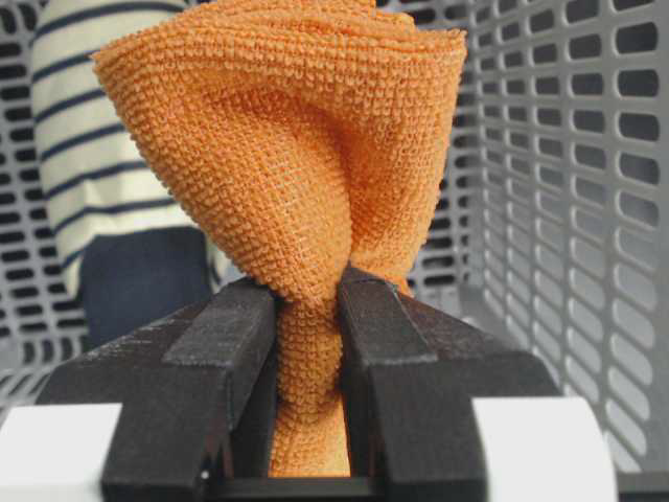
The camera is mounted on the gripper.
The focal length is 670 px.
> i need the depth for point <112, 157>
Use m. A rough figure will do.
Approximately 0.33 metres.
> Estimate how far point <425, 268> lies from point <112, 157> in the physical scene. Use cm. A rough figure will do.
Roughly 24 centimetres.
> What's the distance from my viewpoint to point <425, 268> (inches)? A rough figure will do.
19 inches from the camera.
